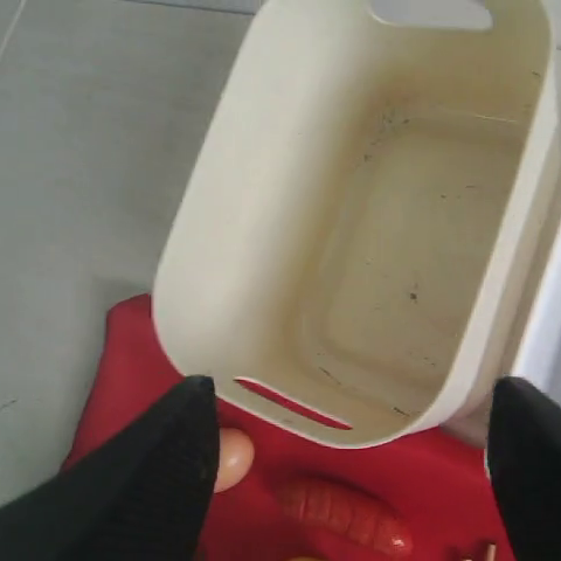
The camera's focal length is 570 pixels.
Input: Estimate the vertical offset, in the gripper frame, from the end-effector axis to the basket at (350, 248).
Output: 2.8 inches down
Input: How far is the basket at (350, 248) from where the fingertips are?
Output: 12.4 inches
